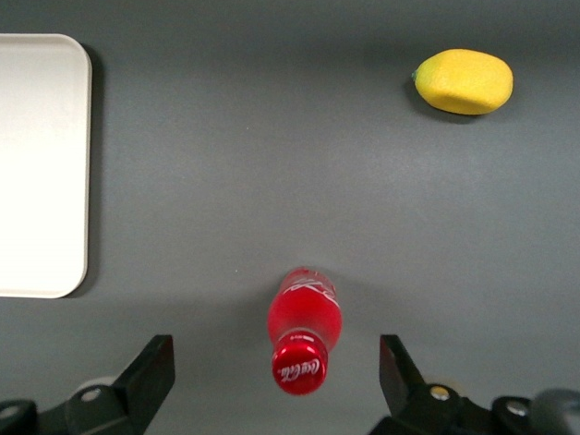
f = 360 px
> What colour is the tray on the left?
Off-white
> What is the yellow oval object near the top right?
A lemon
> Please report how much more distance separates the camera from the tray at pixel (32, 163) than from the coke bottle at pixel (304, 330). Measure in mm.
191 mm.
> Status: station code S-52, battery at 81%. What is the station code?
The station code is S-52.
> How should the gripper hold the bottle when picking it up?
Grip it gently around the body so that it isn't crushed and doesn't slip.
